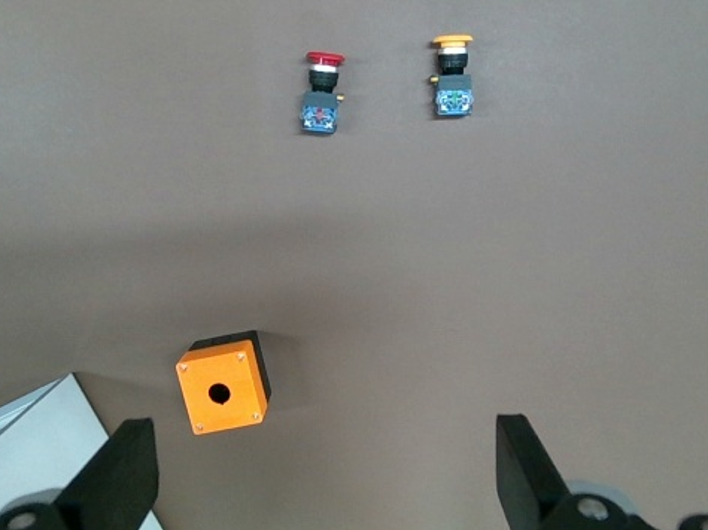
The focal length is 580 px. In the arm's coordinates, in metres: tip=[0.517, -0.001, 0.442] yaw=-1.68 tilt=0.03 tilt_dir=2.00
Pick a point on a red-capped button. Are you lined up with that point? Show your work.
Red-capped button: at (319, 57)
Going straight down, the gripper lands at: (361, 217)
Error right in the image ≈ -0.037 m
Error up in the image ≈ 0.161 m
Image right, in the arm's axes = (cos(yaw), sin(yaw)) = (cos(-1.68), sin(-1.68)) = (-0.109, -0.994)
Image up, in the arm's axes = (-sin(yaw), cos(yaw)) = (0.994, -0.109)
Move = error right × image right + error up × image up = -0.037 × (-0.109, -0.994) + 0.161 × (0.994, -0.109) = (0.164, 0.019) m
New position = tip + move = (0.517, -0.001) + (0.164, 0.019) = (0.681, 0.018) m
Distance to move = √(0.164² + 0.019²) = 0.165 m
Lined up (within 0.02 m)? 0.165 ≥ 0.02, so no
